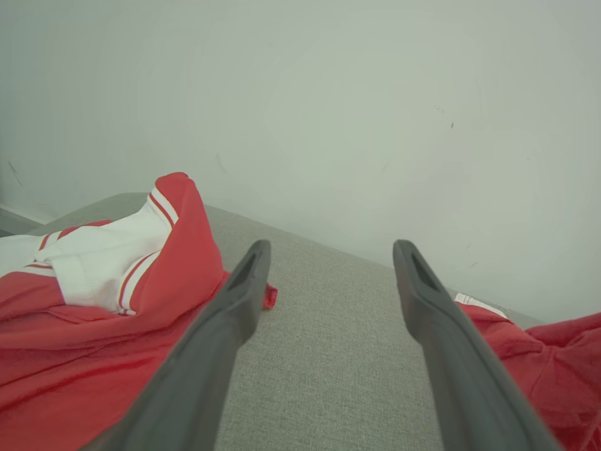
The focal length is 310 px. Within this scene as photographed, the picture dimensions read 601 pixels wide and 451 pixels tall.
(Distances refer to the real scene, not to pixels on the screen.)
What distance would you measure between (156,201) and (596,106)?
706 mm

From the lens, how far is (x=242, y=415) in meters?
0.217

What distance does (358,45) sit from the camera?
509 millimetres

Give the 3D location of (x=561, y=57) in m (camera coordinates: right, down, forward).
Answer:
(0.437, -0.282, 0.466)

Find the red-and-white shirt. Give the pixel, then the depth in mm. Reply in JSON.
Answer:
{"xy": [114, 270], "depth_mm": 247}

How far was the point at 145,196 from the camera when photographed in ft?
1.606

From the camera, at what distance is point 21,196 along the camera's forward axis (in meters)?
0.721

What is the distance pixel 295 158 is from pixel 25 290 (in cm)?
45.2

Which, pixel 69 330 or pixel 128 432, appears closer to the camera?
pixel 128 432

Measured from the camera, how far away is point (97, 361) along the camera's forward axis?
211 millimetres

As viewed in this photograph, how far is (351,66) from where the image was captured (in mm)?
522

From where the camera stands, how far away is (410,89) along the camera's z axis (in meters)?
0.522

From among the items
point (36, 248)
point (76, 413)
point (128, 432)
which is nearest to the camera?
point (128, 432)

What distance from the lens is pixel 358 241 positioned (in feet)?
2.110

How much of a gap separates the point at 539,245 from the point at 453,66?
39.7cm

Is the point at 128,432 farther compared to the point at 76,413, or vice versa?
the point at 76,413

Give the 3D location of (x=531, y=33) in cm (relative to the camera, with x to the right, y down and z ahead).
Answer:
(37.9, -31.7, 46.1)

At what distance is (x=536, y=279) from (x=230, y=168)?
68.1cm
